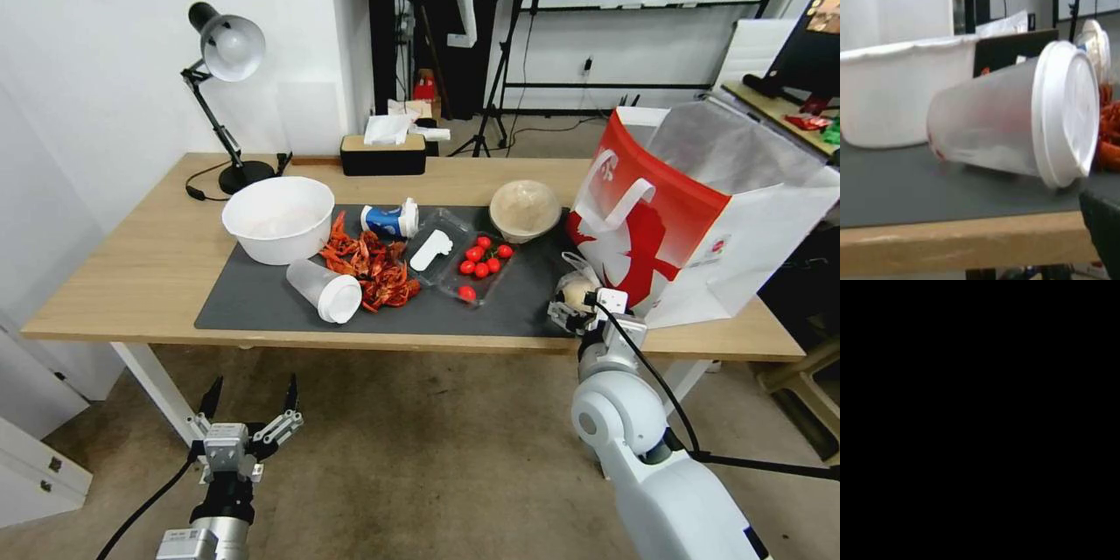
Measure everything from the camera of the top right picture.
depth order the point at [890, 171] vs the point at [971, 210] - farther = the point at [890, 171]
the white-lidded cup @ [1015, 117] range from camera = 26.8 centimetres
the point at [1049, 183] range from camera = 27.2 centimetres
lens-to-point at [1064, 7] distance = 264.7 centimetres
point-to-point distance the point at [872, 170]–the white-lidded cup @ [1015, 117] = 16.9 centimetres
d(the point at [1049, 183], the point at [1064, 7]) = 254.7 centimetres
